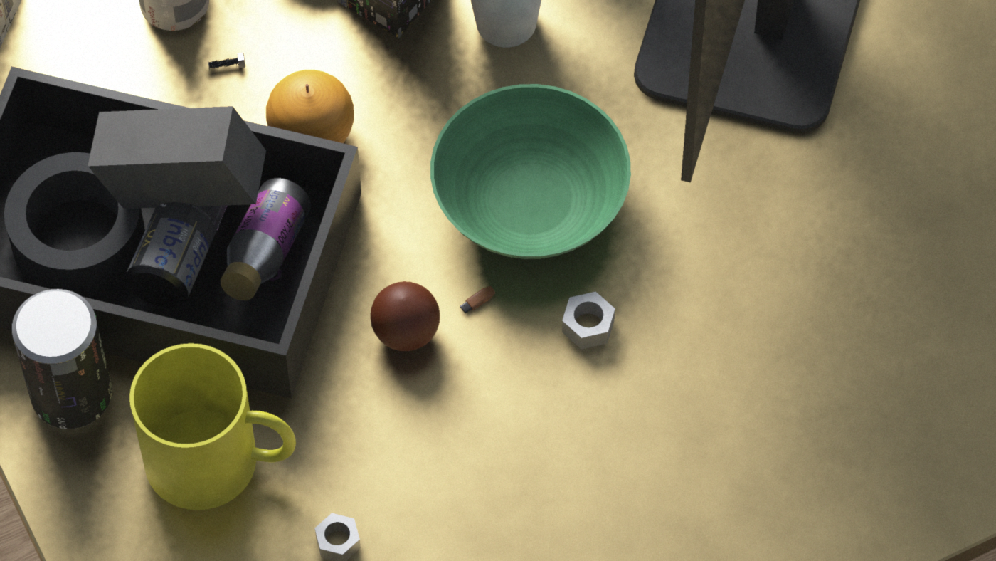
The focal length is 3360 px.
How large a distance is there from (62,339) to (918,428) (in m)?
0.688

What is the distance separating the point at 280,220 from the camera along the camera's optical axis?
2.743 meters

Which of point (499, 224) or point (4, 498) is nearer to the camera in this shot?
point (499, 224)

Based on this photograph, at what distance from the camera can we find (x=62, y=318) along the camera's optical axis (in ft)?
8.612

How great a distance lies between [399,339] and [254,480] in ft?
0.532

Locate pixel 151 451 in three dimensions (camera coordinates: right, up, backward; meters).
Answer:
(-0.269, -0.133, -2.611)

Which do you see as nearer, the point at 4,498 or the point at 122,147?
the point at 122,147

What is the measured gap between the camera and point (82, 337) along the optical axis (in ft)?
8.585

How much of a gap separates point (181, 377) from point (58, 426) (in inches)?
4.67

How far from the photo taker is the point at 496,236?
9.154 ft

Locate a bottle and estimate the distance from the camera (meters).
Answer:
(265, 237), 2.725 meters

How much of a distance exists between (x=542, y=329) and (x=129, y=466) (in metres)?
0.354

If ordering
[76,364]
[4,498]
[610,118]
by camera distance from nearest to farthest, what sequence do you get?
[76,364] → [610,118] → [4,498]

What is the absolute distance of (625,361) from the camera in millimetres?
2741

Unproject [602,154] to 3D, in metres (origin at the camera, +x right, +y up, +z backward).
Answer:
(0.088, 0.105, -2.806)

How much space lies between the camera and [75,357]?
261.3 cm

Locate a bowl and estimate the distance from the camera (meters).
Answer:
(530,171), 2.825 meters

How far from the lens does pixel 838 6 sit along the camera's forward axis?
2896 millimetres

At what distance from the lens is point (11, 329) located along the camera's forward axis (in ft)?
9.050
